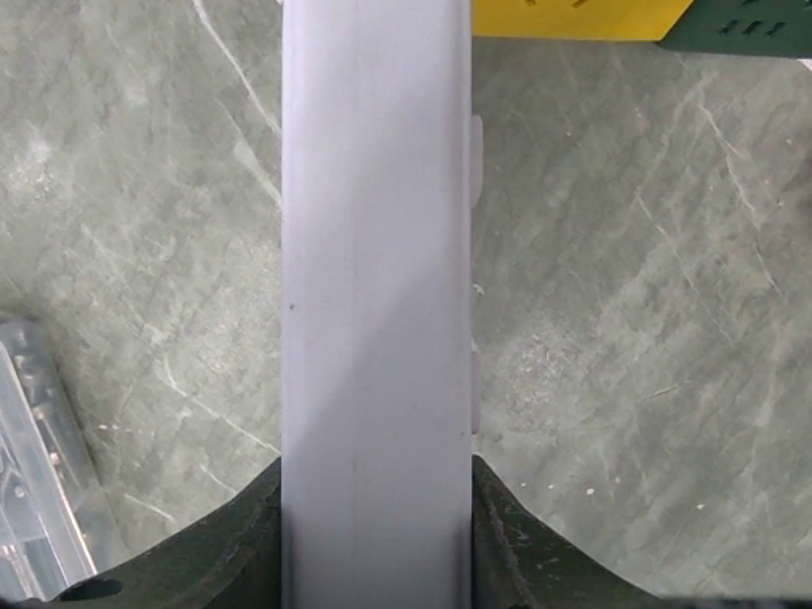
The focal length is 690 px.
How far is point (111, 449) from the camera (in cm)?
25.3
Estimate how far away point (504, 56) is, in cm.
21.6
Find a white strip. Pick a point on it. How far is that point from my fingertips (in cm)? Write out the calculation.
Where the fingertips would meet: pixel (390, 465), depth ≈ 14.9 cm
White strip: pixel (376, 48), depth ≈ 10.5 cm
Ahead = object depth - fingertip depth = 10.5 - 14.9 = -4.4 cm
Right of the fingertips ≈ 0.0 cm
Down from the fingertips ≈ -6.9 cm
Total distance = sqrt(ahead^2 + right^2 + down^2) = sqrt((-4.4)^2 + 0.0^2 + (-6.9)^2) = 8.2 cm
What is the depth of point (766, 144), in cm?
22.6
